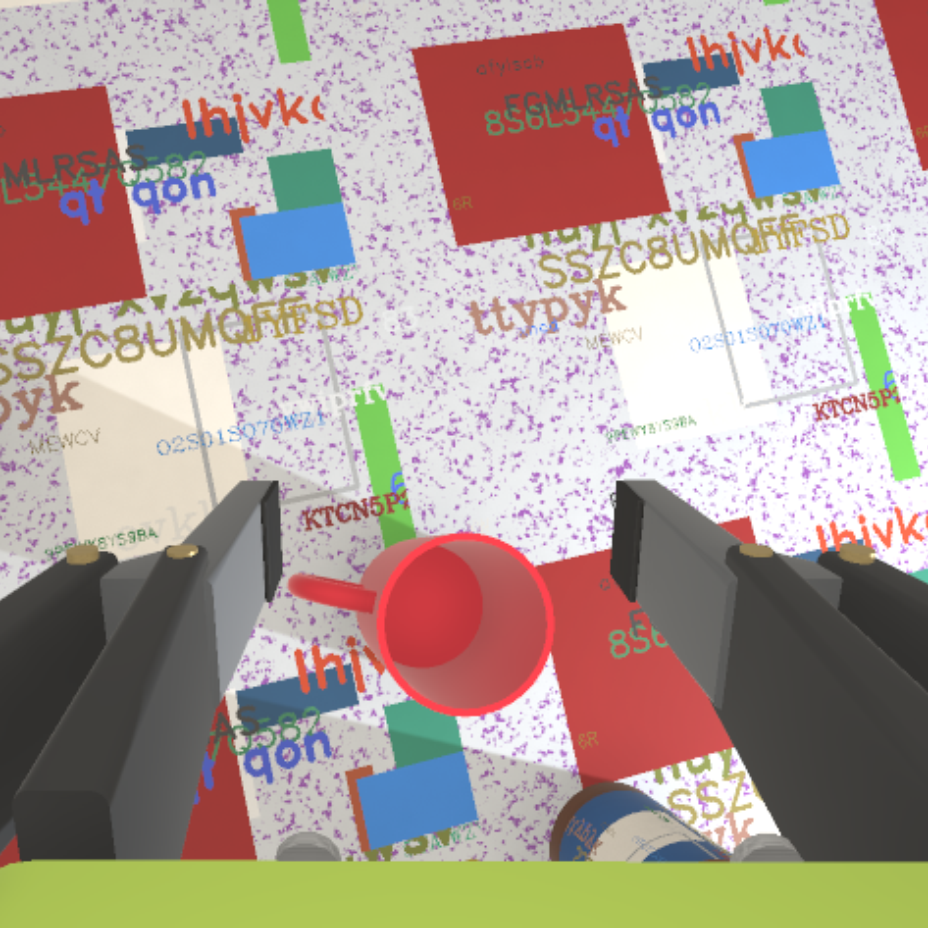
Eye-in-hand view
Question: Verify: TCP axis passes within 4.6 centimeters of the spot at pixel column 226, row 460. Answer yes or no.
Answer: no

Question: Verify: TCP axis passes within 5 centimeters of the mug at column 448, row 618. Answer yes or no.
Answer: no

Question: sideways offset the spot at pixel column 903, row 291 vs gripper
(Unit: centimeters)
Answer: right 30 centimeters

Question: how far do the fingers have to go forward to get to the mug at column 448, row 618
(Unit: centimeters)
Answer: 21 centimeters

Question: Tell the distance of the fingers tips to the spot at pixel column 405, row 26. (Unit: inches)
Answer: 15 inches

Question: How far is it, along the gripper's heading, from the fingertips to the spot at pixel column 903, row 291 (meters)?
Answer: 0.32 meters

